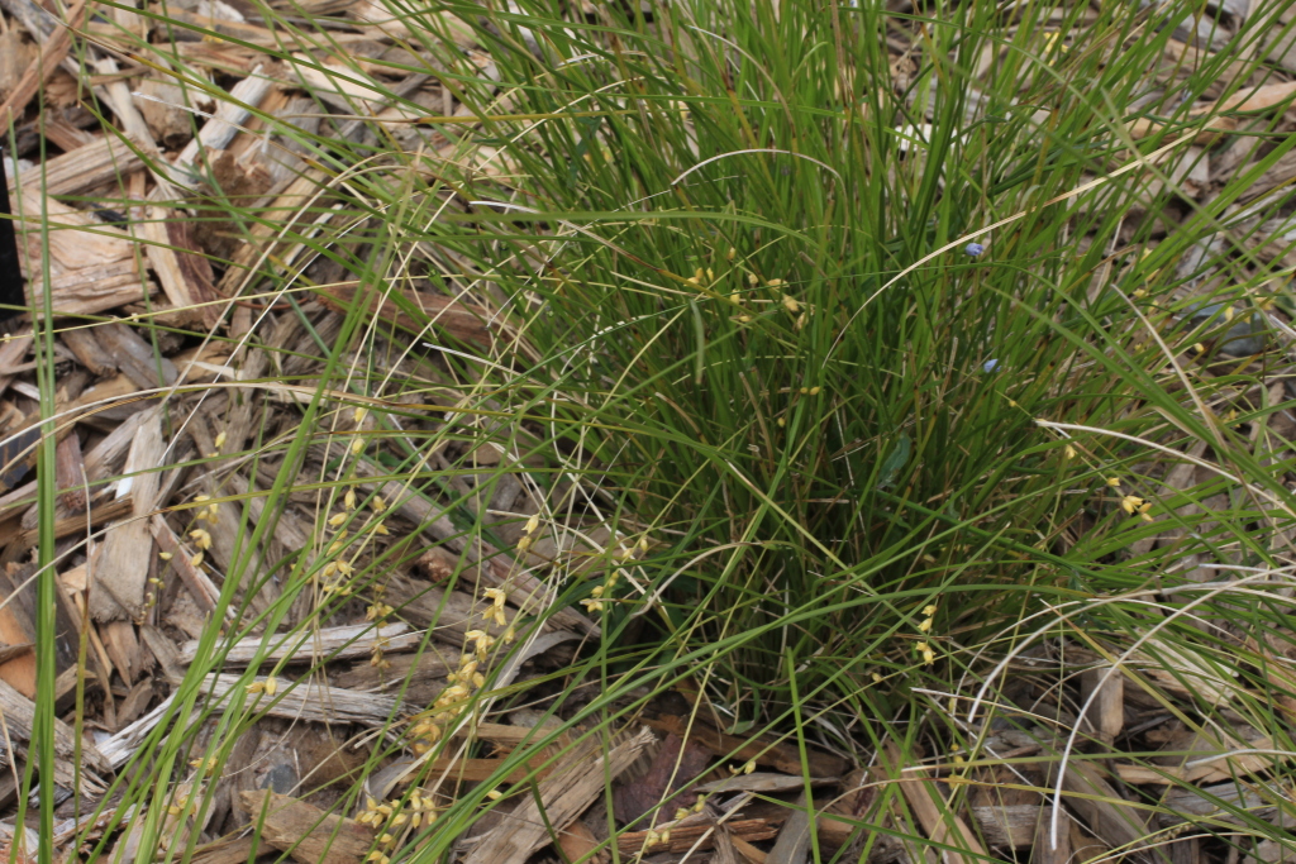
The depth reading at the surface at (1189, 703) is 416 mm.
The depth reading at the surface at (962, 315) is 382 mm.
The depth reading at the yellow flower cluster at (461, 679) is 344 mm.
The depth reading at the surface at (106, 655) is 431 mm.
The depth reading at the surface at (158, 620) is 443 mm.
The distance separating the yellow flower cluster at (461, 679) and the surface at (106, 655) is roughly 168 mm.
